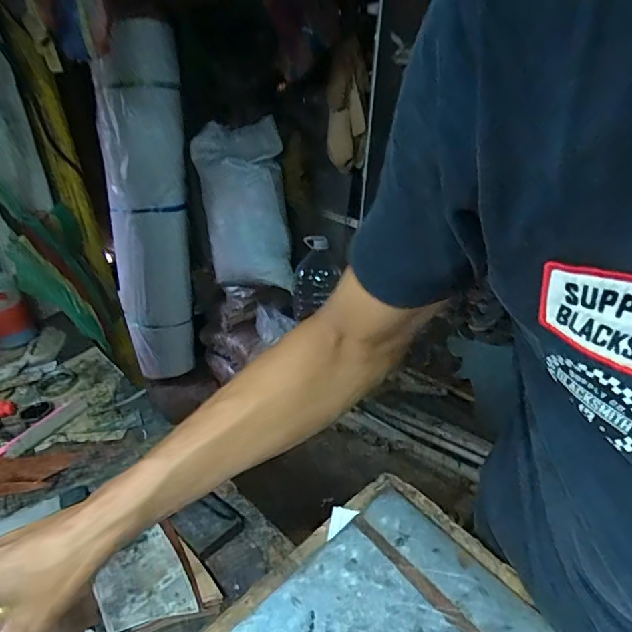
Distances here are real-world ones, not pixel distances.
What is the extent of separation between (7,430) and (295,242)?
1.245 m

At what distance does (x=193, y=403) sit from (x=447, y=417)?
0.976 meters

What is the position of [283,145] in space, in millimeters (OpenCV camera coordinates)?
(-126, -665, 1860)

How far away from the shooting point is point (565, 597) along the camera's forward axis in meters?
0.316

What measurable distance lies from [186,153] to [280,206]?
0.491 meters

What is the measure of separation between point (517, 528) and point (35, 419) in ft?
2.092

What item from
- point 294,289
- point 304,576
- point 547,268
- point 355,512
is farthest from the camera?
point 294,289

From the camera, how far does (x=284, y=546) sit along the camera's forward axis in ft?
1.529

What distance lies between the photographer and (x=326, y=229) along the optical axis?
6.098 ft

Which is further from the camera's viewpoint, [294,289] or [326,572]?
[294,289]

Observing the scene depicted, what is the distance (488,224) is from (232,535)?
400mm

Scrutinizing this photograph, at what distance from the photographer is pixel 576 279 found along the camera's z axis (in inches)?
8.14

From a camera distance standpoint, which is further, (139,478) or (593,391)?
(139,478)

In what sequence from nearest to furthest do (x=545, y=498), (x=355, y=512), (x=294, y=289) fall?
1. (x=545, y=498)
2. (x=355, y=512)
3. (x=294, y=289)

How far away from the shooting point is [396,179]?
0.291m

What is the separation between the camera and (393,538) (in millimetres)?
422

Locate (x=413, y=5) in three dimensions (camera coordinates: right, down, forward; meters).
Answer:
(0.280, -0.895, 1.375)

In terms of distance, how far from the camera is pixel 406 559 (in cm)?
40.7

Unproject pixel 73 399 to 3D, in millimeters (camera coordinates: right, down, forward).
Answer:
(-362, 125, 711)

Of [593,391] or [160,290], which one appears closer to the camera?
[593,391]

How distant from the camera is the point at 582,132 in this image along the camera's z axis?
186 millimetres

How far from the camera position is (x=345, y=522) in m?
0.438

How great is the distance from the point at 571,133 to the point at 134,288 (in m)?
1.906
